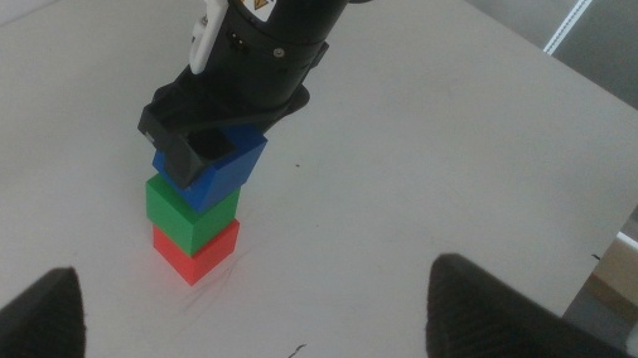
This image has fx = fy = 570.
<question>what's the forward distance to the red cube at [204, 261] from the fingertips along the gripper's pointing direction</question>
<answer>0.308 metres.</answer>
